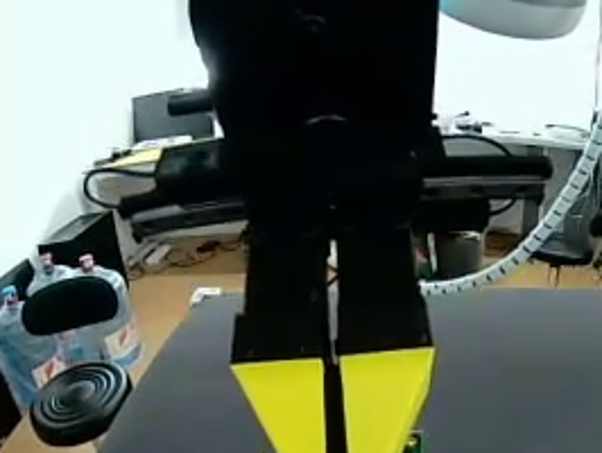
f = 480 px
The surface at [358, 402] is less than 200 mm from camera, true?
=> Yep.
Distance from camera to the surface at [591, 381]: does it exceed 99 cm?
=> Nope.
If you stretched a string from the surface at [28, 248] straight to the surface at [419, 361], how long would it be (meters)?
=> 2.598 m.
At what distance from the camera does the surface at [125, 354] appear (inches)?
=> 73.8 in.
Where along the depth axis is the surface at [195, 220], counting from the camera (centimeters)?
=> 15.8 cm.
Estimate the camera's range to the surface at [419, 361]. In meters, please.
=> 0.097 m.
